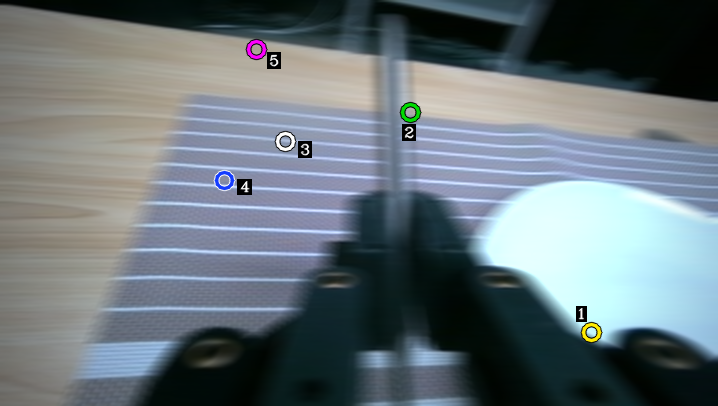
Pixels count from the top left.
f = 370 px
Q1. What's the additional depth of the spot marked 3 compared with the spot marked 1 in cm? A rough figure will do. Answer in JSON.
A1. {"answer_cm": 5}

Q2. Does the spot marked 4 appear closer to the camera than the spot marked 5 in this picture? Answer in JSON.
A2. {"answer": true}

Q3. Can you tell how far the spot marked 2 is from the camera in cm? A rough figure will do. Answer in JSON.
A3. {"answer_cm": 25}

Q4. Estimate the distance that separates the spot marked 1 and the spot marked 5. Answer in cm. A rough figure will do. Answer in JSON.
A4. {"answer_cm": 27}

